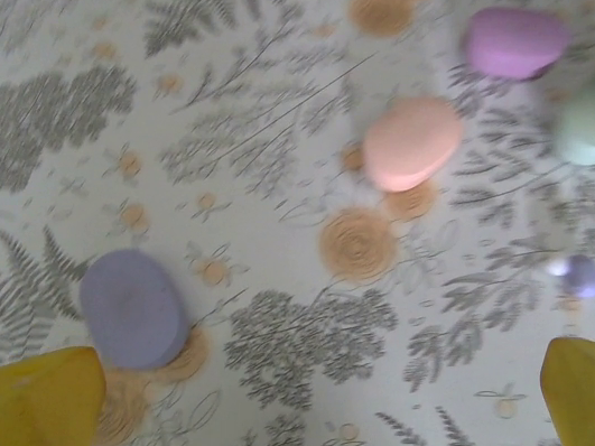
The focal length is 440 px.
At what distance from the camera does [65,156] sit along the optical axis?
0.27 metres

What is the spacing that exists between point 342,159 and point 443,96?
0.258 feet

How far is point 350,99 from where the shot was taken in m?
0.27

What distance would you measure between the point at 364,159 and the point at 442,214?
5.3 centimetres

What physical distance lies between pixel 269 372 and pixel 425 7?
0.26 m

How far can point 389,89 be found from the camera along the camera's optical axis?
0.899ft

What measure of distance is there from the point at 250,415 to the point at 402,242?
115mm

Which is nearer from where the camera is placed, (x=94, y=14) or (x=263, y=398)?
(x=263, y=398)

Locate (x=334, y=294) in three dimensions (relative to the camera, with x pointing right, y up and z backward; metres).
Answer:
(0.019, -0.037, -0.227)

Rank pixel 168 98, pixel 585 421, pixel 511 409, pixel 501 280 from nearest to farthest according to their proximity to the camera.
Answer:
pixel 585 421, pixel 511 409, pixel 501 280, pixel 168 98

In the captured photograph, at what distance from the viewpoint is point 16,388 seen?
74 millimetres

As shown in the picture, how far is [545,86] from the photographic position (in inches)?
10.51

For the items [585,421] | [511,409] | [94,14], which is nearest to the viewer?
[585,421]

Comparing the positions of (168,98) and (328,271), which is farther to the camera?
(168,98)

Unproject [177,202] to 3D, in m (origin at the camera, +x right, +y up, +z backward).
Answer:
(-0.069, 0.012, -0.253)

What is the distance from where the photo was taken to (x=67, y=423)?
86mm

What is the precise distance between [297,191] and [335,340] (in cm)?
8.5

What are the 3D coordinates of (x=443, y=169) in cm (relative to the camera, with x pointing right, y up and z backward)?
(8.5, 3.1, -25.0)

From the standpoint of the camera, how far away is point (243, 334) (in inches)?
8.78

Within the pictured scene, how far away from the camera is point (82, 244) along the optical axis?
0.25 meters

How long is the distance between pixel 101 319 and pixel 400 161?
0.538 ft

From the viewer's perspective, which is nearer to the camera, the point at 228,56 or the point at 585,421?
the point at 585,421

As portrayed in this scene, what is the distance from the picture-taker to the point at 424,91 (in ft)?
0.89
